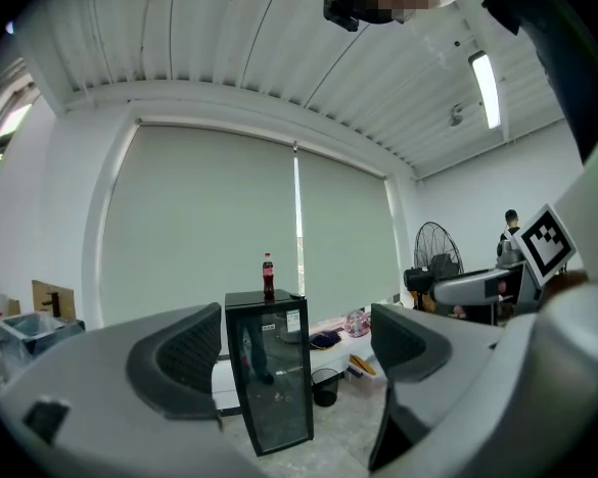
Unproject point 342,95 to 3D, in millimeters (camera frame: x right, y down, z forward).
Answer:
(459, -1500, 1213)

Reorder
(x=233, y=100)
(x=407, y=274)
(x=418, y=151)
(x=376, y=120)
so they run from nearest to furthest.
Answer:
(x=407, y=274), (x=233, y=100), (x=376, y=120), (x=418, y=151)

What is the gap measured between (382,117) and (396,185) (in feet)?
3.588

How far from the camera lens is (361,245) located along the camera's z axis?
177.8 centimetres

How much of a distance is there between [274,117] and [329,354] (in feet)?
7.392

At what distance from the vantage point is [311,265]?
4.681 ft

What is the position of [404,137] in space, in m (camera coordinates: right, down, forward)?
(1.584, -1.523, 1.781)

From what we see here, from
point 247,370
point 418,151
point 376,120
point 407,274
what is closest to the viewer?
point 247,370

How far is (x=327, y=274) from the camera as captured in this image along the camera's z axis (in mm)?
1495

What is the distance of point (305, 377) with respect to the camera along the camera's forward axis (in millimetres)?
626

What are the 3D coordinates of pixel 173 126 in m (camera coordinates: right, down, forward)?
(-1.176, -1.043, 0.990)

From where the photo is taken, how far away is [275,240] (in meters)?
1.309

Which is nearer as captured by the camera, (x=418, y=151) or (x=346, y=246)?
(x=346, y=246)

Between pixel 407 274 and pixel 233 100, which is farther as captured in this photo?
pixel 233 100

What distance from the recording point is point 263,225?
4.192 feet

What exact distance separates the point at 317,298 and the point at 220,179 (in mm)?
1375

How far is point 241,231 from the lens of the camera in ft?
3.897

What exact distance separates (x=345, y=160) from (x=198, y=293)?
2166mm

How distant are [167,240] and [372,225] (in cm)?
220.9

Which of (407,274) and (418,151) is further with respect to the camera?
(418,151)

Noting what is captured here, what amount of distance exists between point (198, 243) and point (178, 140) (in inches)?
38.03

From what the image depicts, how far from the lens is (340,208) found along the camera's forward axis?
1713mm

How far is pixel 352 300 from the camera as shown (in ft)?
5.215
